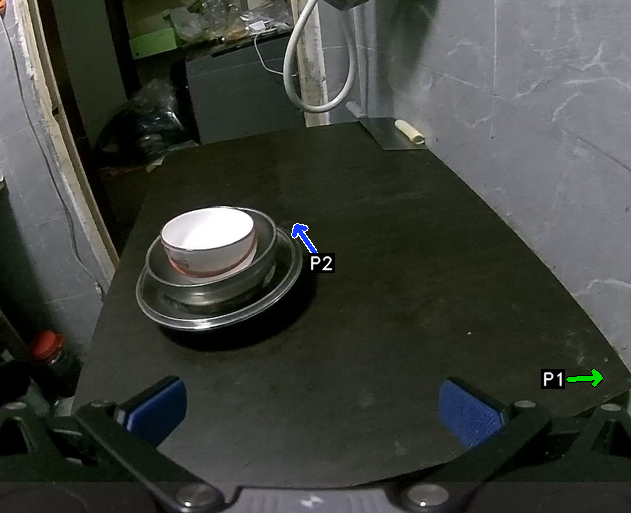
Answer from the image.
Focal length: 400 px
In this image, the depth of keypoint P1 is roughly twenty-five centimetres.
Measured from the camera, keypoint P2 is forty-seven centimetres away.
